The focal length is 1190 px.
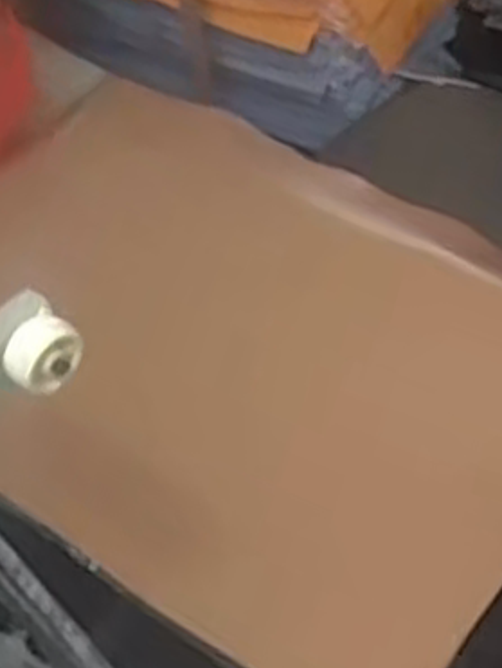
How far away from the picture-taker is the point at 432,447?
1.095 m

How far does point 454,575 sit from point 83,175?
626 millimetres

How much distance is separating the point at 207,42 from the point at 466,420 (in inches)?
44.52

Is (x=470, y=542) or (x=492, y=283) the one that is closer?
(x=470, y=542)

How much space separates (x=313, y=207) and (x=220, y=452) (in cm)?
30.4

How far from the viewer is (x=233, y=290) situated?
1315 millimetres

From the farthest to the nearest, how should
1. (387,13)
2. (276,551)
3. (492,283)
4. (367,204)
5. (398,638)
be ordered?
(387,13) → (367,204) → (492,283) → (276,551) → (398,638)

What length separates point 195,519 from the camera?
1.078 m

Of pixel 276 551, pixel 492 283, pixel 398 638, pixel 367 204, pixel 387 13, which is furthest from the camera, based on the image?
pixel 387 13

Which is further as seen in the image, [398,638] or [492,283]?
[492,283]

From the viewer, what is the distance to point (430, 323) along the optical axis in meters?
1.193

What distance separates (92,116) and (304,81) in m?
0.776

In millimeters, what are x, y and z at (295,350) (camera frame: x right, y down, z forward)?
(48, 16, 1279)

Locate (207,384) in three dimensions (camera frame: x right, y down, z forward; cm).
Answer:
(-4.4, 5.1, 127.7)

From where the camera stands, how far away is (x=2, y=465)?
1.068 metres

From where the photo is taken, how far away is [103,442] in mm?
1081

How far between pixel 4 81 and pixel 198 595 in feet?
3.126

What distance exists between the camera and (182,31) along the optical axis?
202.6 centimetres

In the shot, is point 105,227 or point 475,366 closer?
point 475,366

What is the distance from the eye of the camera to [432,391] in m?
1.146

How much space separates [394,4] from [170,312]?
91.6 centimetres

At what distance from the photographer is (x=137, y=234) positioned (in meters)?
1.348

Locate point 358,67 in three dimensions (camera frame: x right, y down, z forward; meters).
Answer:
(0.186, -0.461, 2.030)
